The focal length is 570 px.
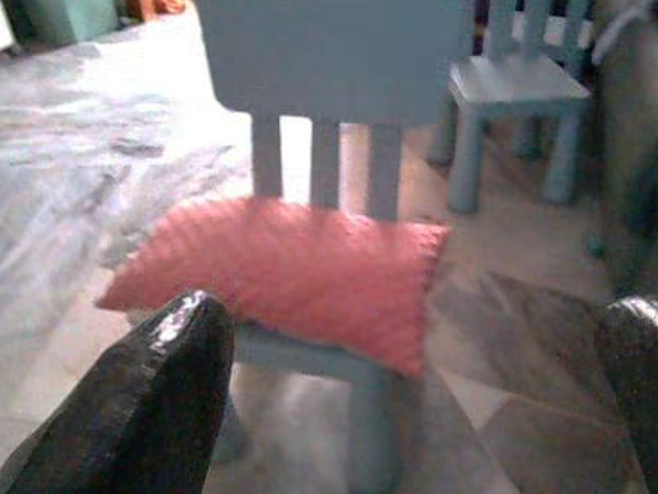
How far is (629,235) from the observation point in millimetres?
966

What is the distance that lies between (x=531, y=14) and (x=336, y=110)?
3.031 feet

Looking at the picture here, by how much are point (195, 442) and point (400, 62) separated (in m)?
0.752

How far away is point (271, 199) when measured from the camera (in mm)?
862

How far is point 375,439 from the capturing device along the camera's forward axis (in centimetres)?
80.6

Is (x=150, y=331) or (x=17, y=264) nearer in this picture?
(x=150, y=331)

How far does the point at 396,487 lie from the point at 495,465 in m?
0.167

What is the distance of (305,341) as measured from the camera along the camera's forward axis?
28.18 inches

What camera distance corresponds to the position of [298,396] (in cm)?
102.5

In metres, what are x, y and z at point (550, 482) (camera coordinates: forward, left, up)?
(0.863, -0.350, -0.371)

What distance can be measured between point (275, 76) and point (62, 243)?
873 millimetres

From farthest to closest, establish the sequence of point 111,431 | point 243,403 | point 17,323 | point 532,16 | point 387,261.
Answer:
point 532,16, point 17,323, point 243,403, point 387,261, point 111,431

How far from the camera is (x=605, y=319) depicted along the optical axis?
101mm

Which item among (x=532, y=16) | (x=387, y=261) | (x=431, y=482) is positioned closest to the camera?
(x=387, y=261)

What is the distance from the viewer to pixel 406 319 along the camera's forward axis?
2.189 feet

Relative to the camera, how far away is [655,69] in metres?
1.027

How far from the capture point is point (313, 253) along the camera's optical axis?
72.2cm

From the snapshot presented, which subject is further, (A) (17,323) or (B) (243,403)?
(A) (17,323)

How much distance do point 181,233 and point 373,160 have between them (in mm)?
294

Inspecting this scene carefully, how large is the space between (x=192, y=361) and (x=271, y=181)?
2.747 ft

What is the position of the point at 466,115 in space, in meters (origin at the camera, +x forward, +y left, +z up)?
(1.322, -0.320, 0.305)

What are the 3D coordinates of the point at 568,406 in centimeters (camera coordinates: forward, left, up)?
(96.8, -42.3, -28.1)

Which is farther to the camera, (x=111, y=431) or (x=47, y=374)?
(x=47, y=374)
